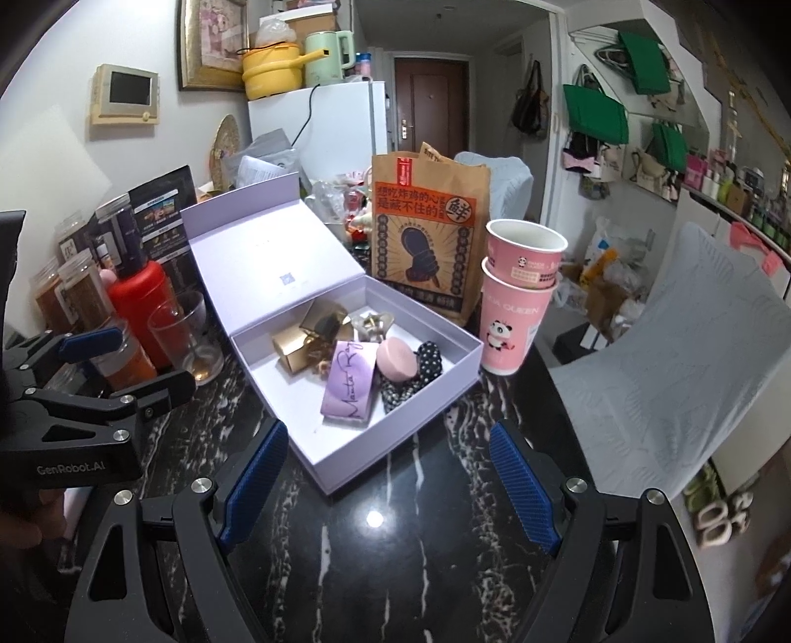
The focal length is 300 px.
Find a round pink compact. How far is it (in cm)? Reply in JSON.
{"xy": [396, 360], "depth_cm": 31.8}
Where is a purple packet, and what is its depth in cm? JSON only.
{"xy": [350, 383], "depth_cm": 32.3}
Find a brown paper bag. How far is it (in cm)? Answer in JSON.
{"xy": [429, 206], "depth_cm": 35.5}
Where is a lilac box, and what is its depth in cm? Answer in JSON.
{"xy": [265, 255], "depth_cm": 42.6}
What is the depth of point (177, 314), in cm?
35.9
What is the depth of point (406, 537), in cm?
22.2
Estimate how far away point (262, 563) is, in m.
0.198
